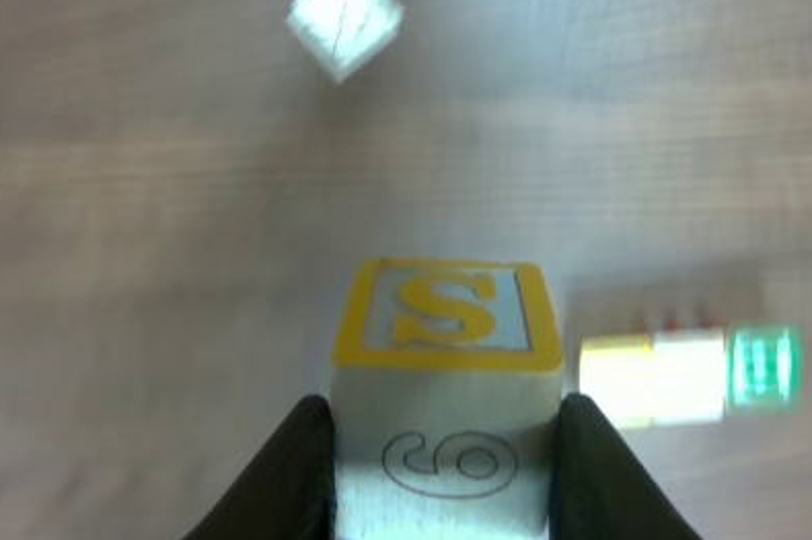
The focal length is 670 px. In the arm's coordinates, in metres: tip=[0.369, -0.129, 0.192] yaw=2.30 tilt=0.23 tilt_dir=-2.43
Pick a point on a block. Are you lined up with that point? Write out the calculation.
Block: pixel (445, 393)
Where the gripper would land: (426, 432)
Gap right in the picture ≈ 0.002 m
Gap up in the picture ≈ 0.011 m
Picture right, in the arm's axes = (cos(yaw), sin(yaw)) = (cos(2.30), sin(2.30)) = (-0.666, 0.746)
Picture up, in the arm's axes = (-sin(yaw), cos(yaw)) = (-0.746, -0.666)
Move = gap right × picture right + gap up × picture up = 0.002 × (-0.666, 0.746) + 0.011 × (-0.746, -0.666) = (-0.010, -0.006) m
Target = tip + move = (0.369, -0.129) + (-0.010, -0.006) = (0.359, -0.135) m
Distance to move = √((-0.010)² + (-0.006)²) = 0.012 m
Lined up (within 0.02 m)? 0.012 < 0.02, so yes
